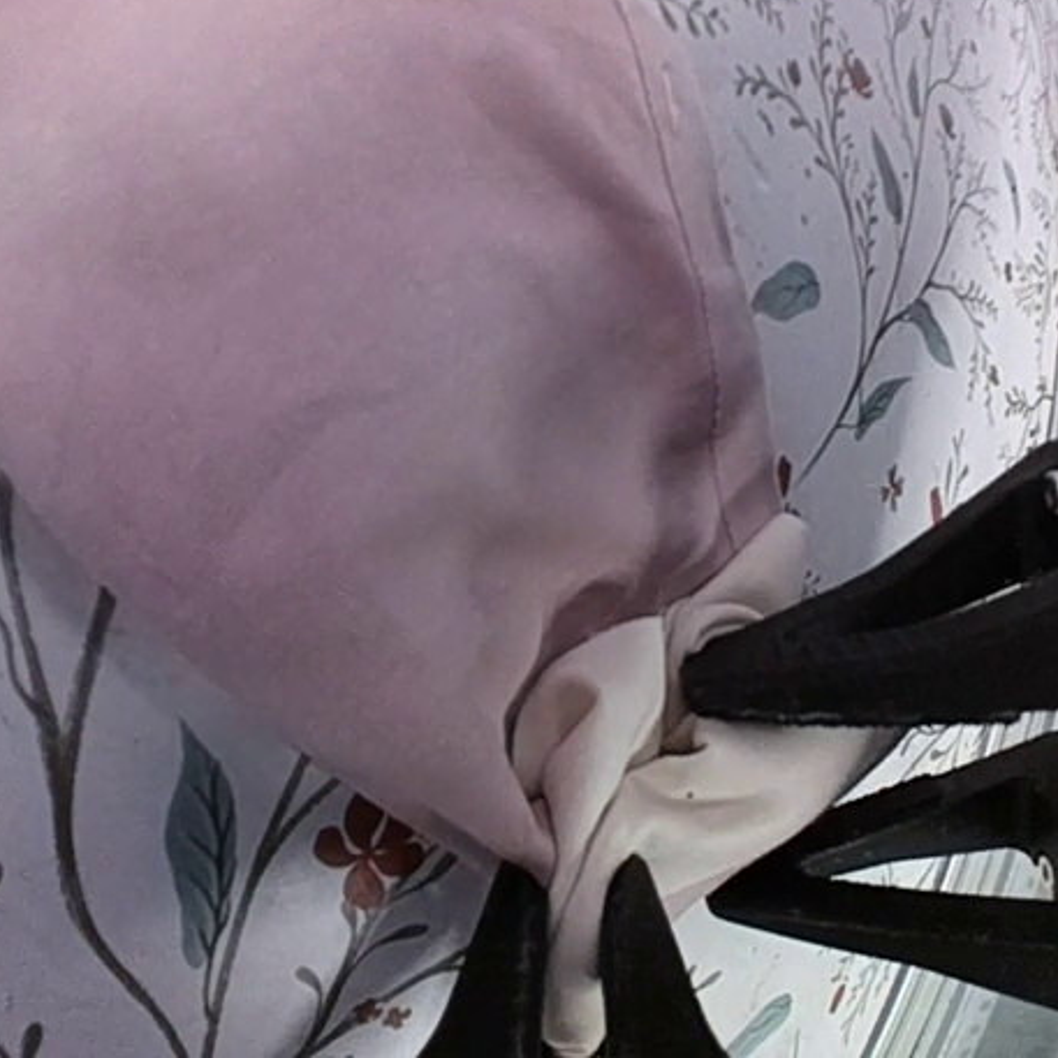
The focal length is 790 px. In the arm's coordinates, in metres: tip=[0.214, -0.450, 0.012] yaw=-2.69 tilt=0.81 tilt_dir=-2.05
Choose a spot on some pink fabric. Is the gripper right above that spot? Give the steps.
Pink fabric: at (309, 260)
Going straight down, the gripper lands at: (523, 862)
Gap right in the image: about -0.033 m
Gap up in the image: about 0.075 m
Image right, in the arm's axes = (cos(yaw), sin(yaw)) = (cos(-2.69), sin(-2.69)) = (-0.900, -0.436)
Image up, in the arm's axes = (-sin(yaw), cos(yaw)) = (0.436, -0.900)
Move = gap right * image right + gap up * image up = -0.033 * (-0.900, -0.436) + 0.075 * (0.436, -0.900) = (0.062, -0.053) m
Target = tip + move = (0.214, -0.450) + (0.062, -0.053) = (0.276, -0.503) m
Length of the move = sqrt(0.062^2 + (-0.053)^2) = 0.082 m
Lined up (within 0.02 m)? 0.082 >= 0.02, so no
